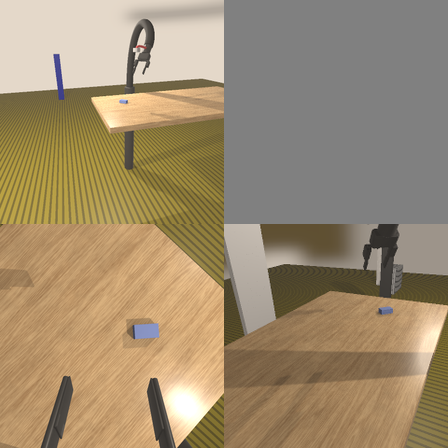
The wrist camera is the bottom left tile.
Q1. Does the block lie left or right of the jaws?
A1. Right.

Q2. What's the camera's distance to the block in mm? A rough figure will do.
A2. Approximately 295 millimeters.

